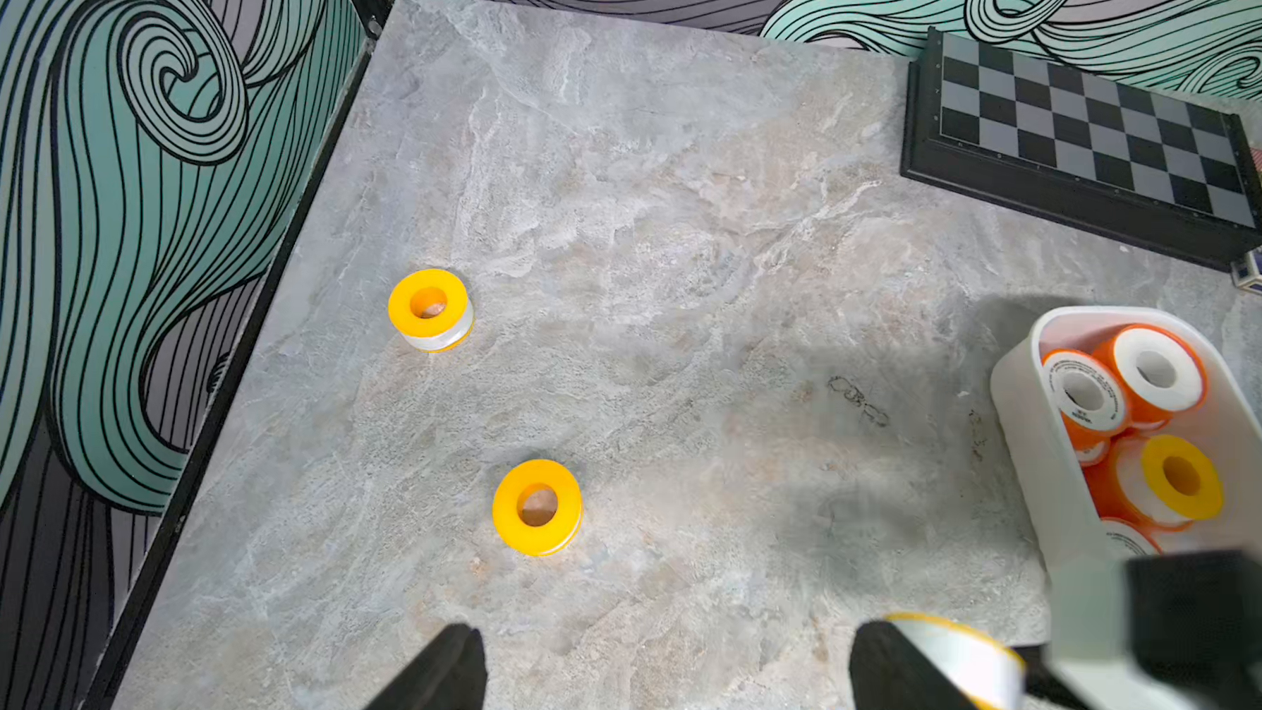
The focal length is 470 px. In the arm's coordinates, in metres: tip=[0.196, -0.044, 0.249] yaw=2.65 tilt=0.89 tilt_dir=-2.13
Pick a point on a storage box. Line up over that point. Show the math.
Storage box: pixel (1026, 436)
Where the gripper would land: (637, 607)
Gap right in the image ~ 0.300 m
Gap up in the image ~ 0.112 m
Image right, in the arm's axes = (cos(yaw), sin(yaw)) = (cos(2.65), sin(2.65)) = (-0.882, 0.472)
Image up, in the arm's axes = (-sin(yaw), cos(yaw)) = (-0.472, -0.882)
Move = gap right * image right + gap up * image up = 0.300 * (-0.882, 0.472) + 0.112 * (-0.472, -0.882) = (-0.317, 0.043) m
New position = tip + move = (0.196, -0.044) + (-0.317, 0.043) = (-0.121, -0.001) m
Distance to move = sqrt((-0.317)**2 + 0.043**2) = 0.320 m
Lined up before moving (within 0.02 m)? 0.320 >= 0.02, so no
